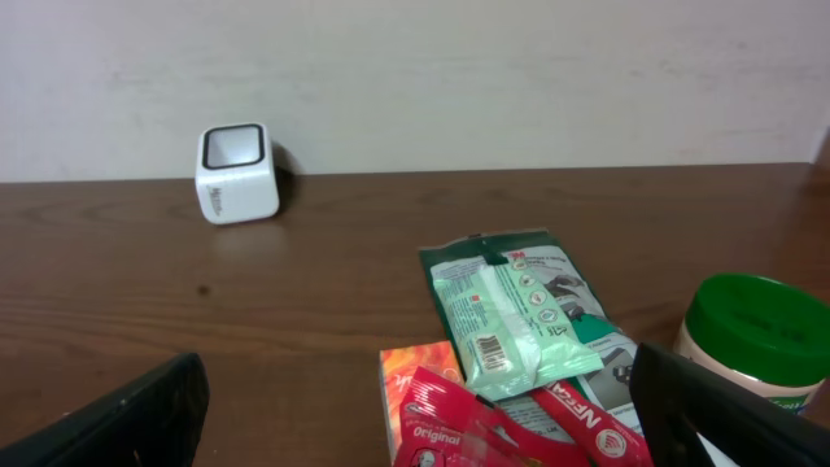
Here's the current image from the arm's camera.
<question>how far r the fingers from the packet at (459, 432)
A) 6.3 centimetres
B) 9.6 centimetres
C) 14.7 centimetres</question>
<answer>C</answer>
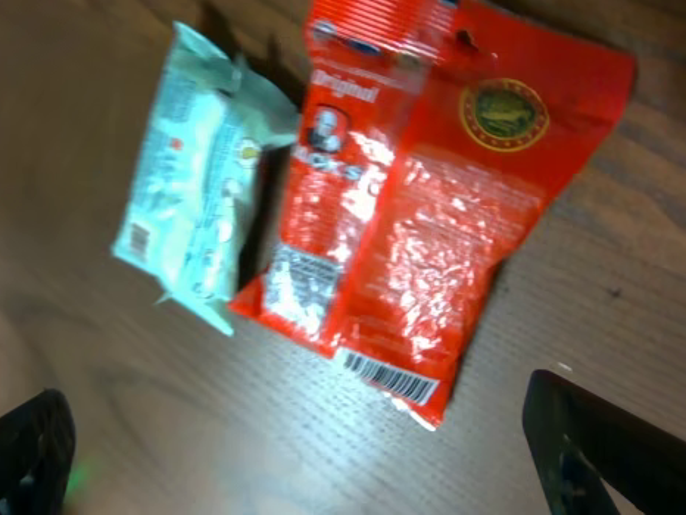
<question>how far r the fingers from the packet at (223, 118)
A) 29.3 centimetres
B) 14.2 centimetres</question>
<answer>B</answer>
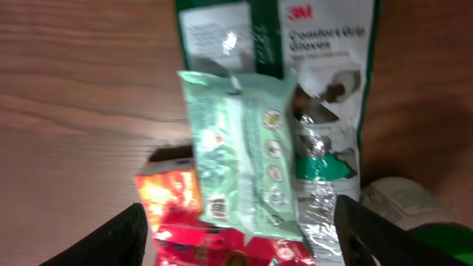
<question>how far r the fingers from the pale green wipes pack at (239, 104)
A) 23.3 centimetres
B) 8.0 centimetres
C) 13.7 centimetres</question>
<answer>B</answer>
